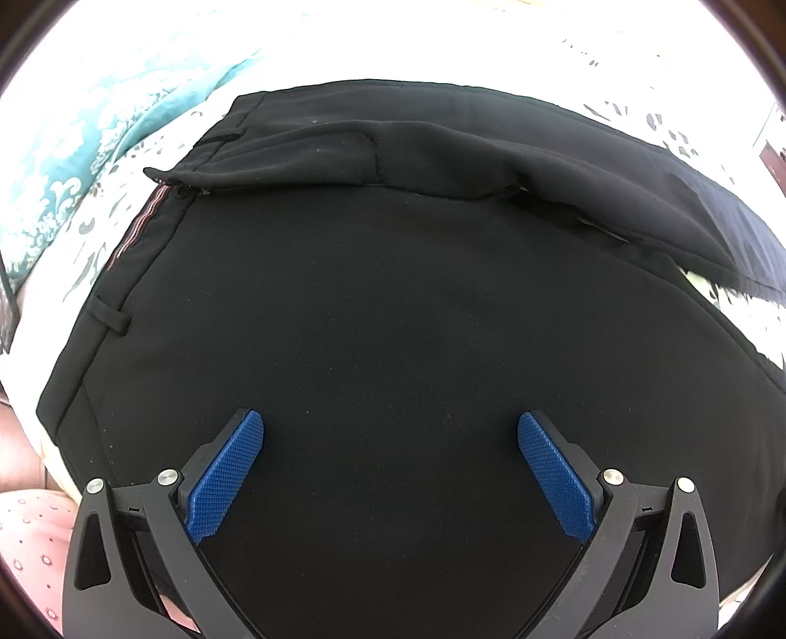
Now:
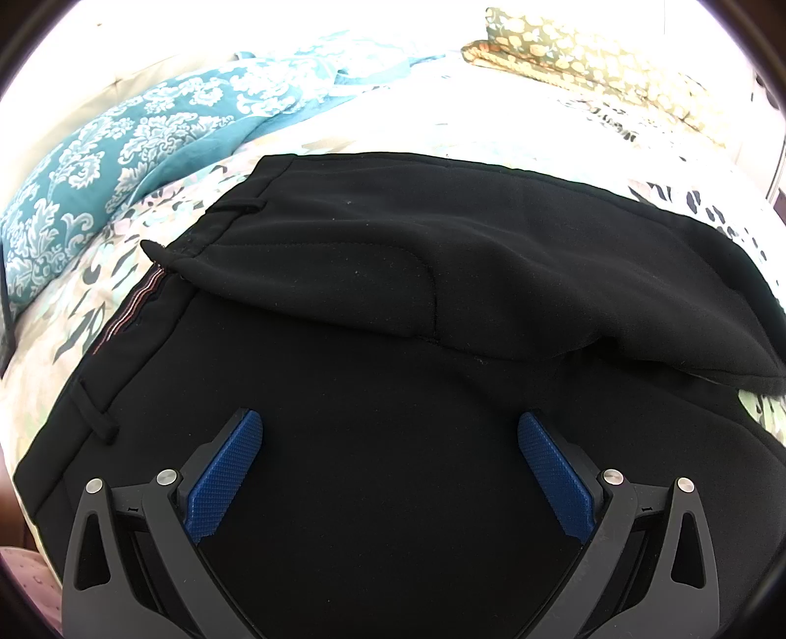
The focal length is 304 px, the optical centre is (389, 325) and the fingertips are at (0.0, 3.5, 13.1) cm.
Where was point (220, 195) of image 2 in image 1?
[203, 133]
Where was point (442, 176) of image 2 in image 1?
[397, 95]
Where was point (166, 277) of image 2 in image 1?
[165, 200]
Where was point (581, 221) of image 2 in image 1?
[520, 124]
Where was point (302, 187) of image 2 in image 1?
[276, 114]
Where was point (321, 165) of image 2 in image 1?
[291, 96]
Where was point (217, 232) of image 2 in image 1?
[207, 157]
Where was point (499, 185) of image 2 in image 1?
[449, 99]
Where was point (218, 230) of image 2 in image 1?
[207, 156]
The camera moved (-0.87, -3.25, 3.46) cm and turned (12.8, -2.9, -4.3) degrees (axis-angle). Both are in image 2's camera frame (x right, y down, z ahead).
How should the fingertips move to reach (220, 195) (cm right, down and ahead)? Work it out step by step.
Same point in image 1: (203, 133)
Lens distortion: too large to triangulate
Depth ≈ 23.5 cm
Right of the camera ≈ -15.9 cm
Down from the camera ≈ -12.2 cm
Offset = (right, down, depth) − fingertips = (-15.9, -12.2, 23.5) − (0.0, 3.5, 13.1) = (-15.9, -15.7, 10.4) cm
Would the fingertips close on that exact spot? no
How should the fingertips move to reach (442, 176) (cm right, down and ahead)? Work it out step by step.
Same point in image 1: (397, 95)
Lens distortion: significant, but it mostly cancels in the depth
With the camera's turn undone = (397, 95) rotated by (-12.8, 2.9, 4.3) degrees = (423, 189)
Shift in x = 423 − 442 = -19 px
Pixels from centre = 423 − 389 = 34 px
Depth = (focal length × move right − pixels from centre × move ahead) ÷ shift = (304 × (-0.87) − 34 × 3.46) ÷ (-19) = (-264.48 − 117.64) ÷ (-19) = -382.12 ÷ (-19) = 20.1 cm
Right of the camera ≈ 3.9 cm
Down from the camera ≈ -10.8 cm
Offset = (right, down, depth) − fingertips = (3.9, -10.8, 20.1) − (0.0, 3.5, 13.1) = (3.9, -14.3, 7.0) cm
Would the fingertips close on that exact spot? no
